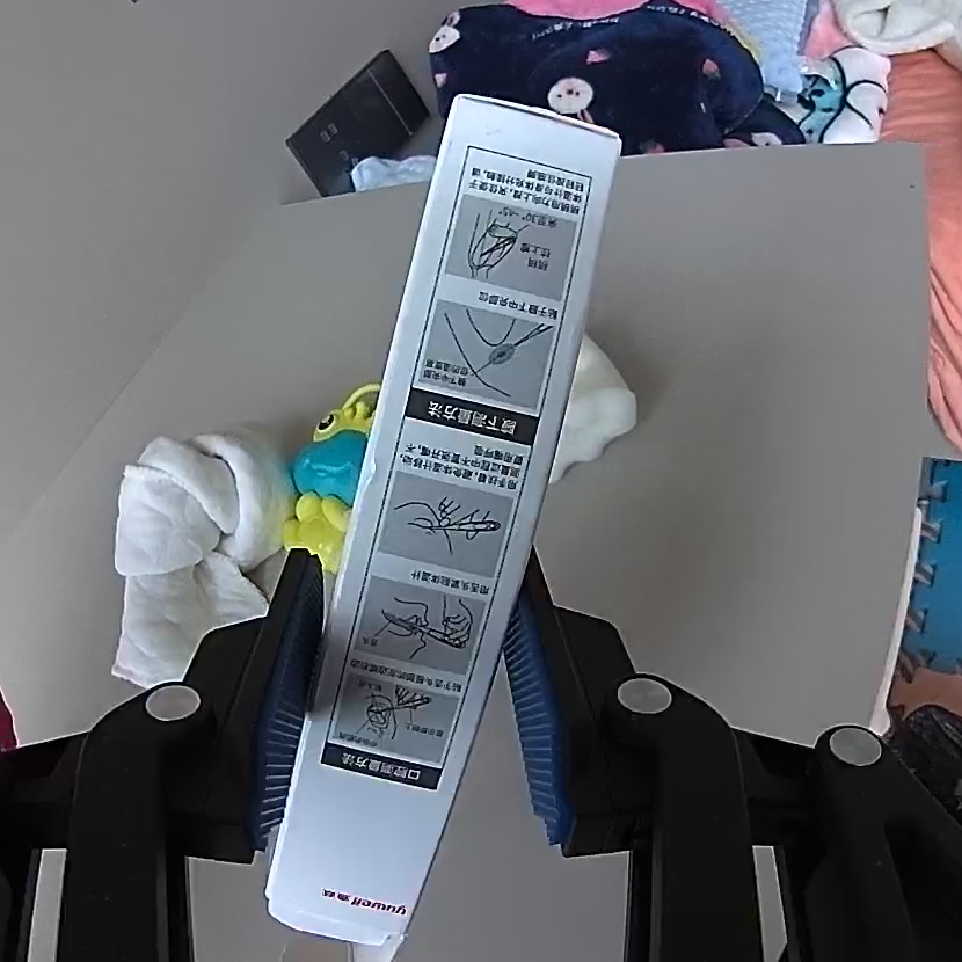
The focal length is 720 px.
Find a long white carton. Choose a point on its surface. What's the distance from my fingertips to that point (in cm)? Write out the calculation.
Where the fingertips would meet: pixel (415, 584), depth ≈ 12.9 cm
Long white carton: pixel (496, 296), depth ≈ 9.7 cm
Ahead = object depth - fingertip depth = 9.7 - 12.9 = -3.2 cm
Right of the fingertips ≈ 1.1 cm
Down from the fingertips ≈ -4.9 cm
Distance = sqrt(ahead^2 + right^2 + down^2) = sqrt((-3.2)^2 + 1.1^2 + (-4.9)^2) = 6.0 cm
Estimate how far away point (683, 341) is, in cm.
27.5
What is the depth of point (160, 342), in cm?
52.7
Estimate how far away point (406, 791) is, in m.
0.101
